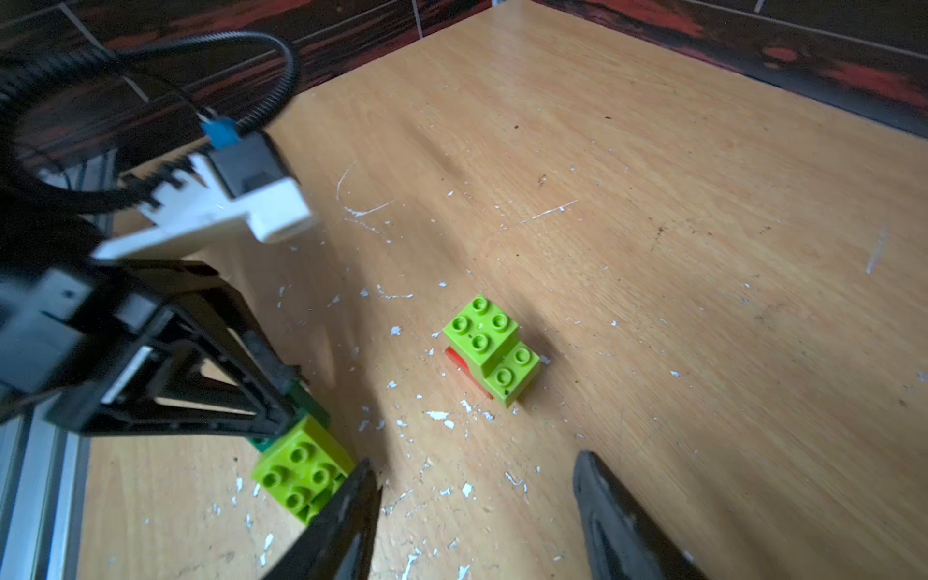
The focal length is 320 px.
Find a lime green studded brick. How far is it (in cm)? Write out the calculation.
Pixel: (481, 333)
Edge pixels: (459, 314), (528, 382)
Span in the image = √((528 − 459)² + (382 − 314)²) = 97 px
True span ≈ 5.4 cm
Depth = focal length × true span / span in the image = 320 × 5.4 / 97 = 17.8 cm
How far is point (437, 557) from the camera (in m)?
0.178
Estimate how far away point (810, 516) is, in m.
0.165
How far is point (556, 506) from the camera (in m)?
0.182
